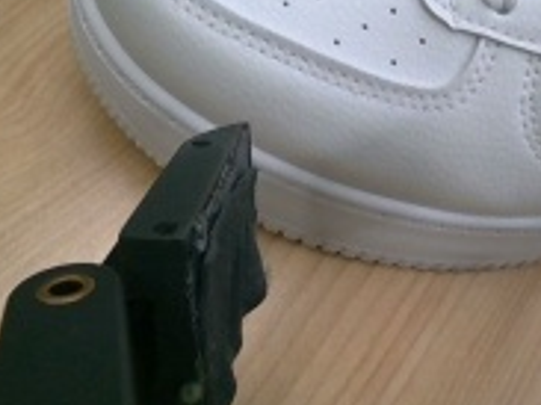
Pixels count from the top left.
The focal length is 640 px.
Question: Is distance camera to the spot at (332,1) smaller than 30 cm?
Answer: Yep.

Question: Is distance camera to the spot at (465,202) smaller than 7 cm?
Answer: Nope.

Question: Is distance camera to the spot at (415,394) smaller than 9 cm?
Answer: Nope.

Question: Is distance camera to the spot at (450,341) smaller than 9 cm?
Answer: Nope.

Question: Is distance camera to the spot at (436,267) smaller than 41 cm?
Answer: Yep.

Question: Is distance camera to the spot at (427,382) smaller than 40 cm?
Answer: Yep.

